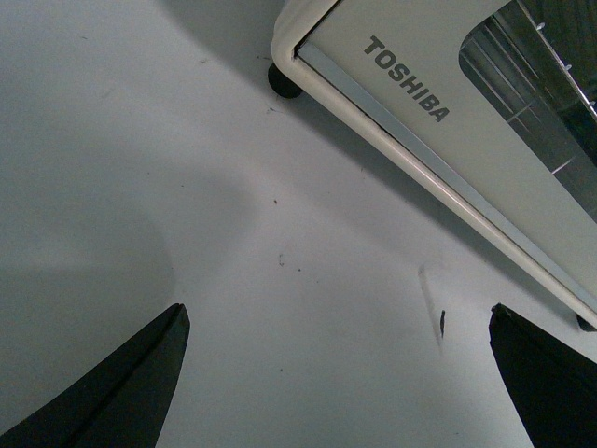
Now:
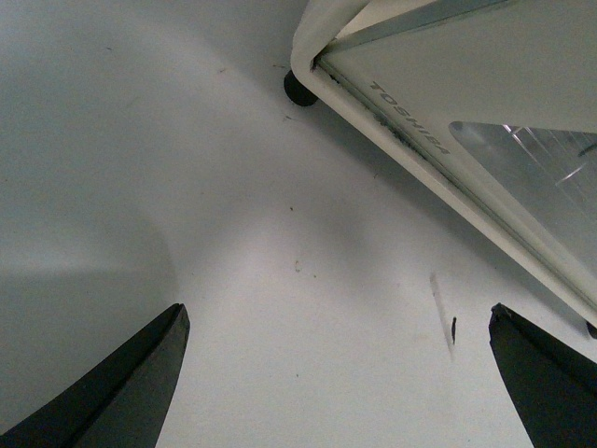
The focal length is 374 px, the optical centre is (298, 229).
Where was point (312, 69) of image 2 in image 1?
[294, 58]
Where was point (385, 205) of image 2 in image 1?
[372, 198]
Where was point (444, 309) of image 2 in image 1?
[432, 303]
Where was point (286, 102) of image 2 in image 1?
[270, 94]
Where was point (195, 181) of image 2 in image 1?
[174, 173]
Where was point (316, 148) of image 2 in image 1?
[301, 141]
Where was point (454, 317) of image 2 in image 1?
[443, 311]
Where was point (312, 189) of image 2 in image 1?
[296, 182]
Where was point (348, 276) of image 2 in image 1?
[334, 270]
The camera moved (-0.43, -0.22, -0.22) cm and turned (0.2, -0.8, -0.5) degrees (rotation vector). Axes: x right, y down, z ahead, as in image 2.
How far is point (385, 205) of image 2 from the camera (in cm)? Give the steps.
Match in image 1: (372, 198)
Lens distortion: small
With the camera's turn undone = (372, 198) rotated by (-0.2, 0.8, 0.5) degrees = (378, 200)
Shift in x = 378 - 385 = -7 px, too small to triangulate
Depth by eye ≈ 19.0 cm
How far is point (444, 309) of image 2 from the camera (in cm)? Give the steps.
Match in image 1: (432, 303)
Lens distortion: small
With the camera's turn undone = (432, 303) rotated by (-0.2, 0.8, 0.5) degrees = (437, 306)
Shift in x = 437 - 444 = -7 px, too small to triangulate
Depth by eye ≈ 19.6 cm
